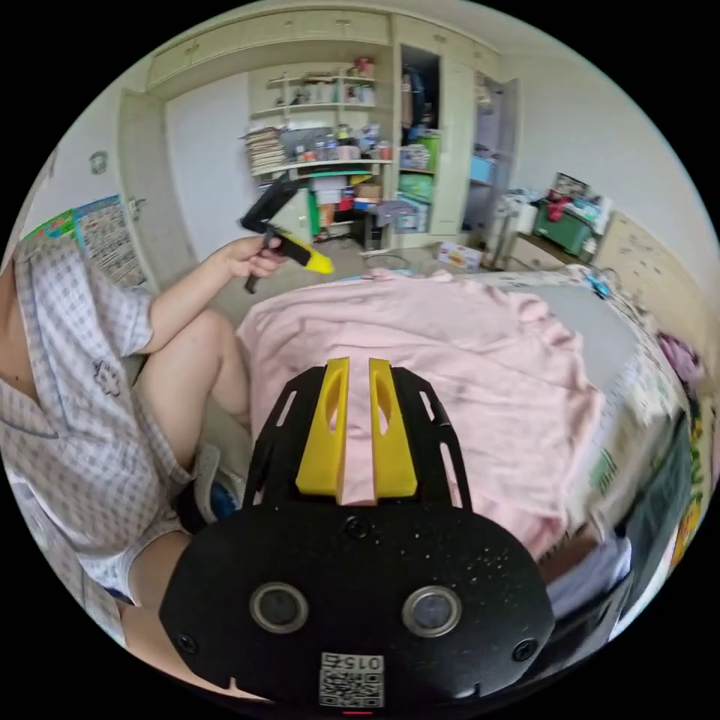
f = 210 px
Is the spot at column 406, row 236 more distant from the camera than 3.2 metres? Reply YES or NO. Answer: NO
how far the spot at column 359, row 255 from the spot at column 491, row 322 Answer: 194.0 centimetres
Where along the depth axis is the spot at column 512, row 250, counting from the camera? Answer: 146.2 centimetres
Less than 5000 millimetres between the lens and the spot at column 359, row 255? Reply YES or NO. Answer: YES
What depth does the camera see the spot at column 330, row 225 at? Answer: 213.5 centimetres
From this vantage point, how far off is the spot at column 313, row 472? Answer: 6.2 centimetres
